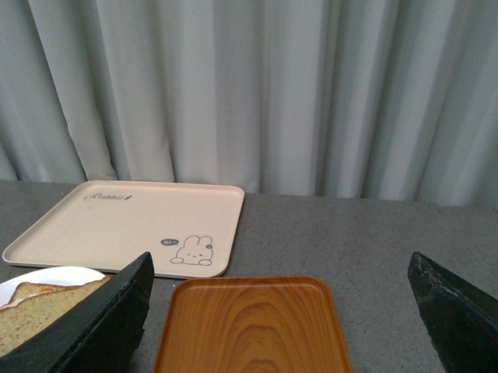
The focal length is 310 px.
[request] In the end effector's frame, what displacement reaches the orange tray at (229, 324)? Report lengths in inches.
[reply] left 1.4, down 11.3 and forward 7.4
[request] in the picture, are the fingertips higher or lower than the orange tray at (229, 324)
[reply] higher
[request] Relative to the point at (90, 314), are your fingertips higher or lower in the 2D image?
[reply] higher
